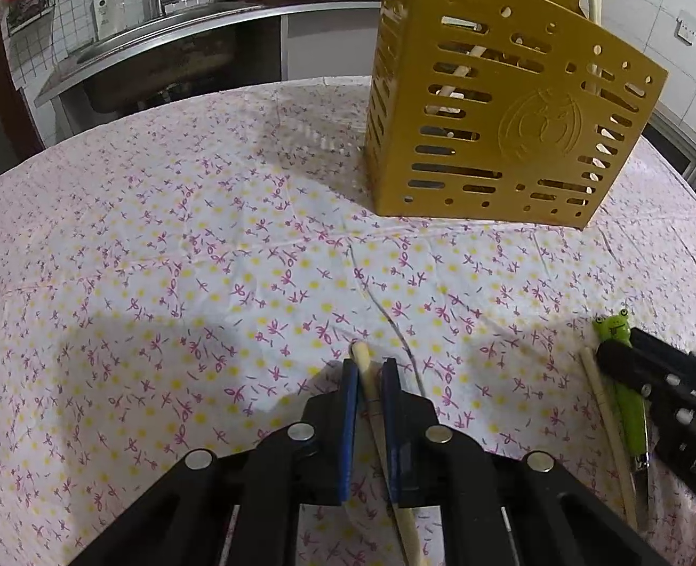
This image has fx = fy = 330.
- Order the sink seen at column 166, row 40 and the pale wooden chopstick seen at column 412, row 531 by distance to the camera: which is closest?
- Going with the pale wooden chopstick.
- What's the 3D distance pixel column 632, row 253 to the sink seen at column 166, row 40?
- roughly 834 millimetres
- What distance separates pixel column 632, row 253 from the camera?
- I'd estimate 174 millimetres.
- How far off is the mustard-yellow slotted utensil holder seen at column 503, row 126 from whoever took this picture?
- That's 129 millimetres.
